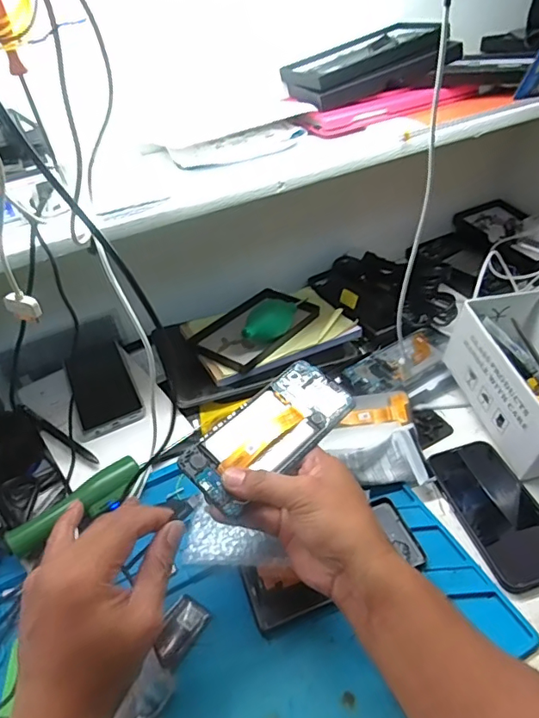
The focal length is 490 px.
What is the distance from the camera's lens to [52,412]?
621 millimetres

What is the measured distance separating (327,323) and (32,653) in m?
0.50

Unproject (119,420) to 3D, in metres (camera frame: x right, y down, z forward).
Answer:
(-0.176, 0.072, 0.581)

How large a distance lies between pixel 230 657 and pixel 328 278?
0.53 meters

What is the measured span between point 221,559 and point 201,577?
2.4 cm

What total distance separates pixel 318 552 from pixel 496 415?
0.28m

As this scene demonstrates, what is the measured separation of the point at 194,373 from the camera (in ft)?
2.05

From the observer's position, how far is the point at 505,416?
0.50m

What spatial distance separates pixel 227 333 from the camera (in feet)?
2.20

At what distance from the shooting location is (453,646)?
31.7cm

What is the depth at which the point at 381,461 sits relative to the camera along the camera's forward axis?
0.52m

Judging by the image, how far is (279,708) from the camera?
380 millimetres

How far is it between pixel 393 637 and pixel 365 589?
1.29 inches

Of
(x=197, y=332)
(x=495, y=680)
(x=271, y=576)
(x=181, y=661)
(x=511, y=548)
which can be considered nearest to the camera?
(x=495, y=680)

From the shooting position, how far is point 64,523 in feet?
1.28

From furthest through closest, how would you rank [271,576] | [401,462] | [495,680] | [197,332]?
[197,332] → [401,462] → [271,576] → [495,680]

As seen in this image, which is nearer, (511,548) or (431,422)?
(431,422)

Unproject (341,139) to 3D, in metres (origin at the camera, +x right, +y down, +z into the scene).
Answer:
(0.080, -0.244, 0.548)

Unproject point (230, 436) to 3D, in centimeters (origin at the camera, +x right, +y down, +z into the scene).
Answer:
(-3.4, 6.7, 42.4)

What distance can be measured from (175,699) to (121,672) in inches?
4.14

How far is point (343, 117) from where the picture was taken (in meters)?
0.54

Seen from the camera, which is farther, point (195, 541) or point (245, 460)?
point (195, 541)
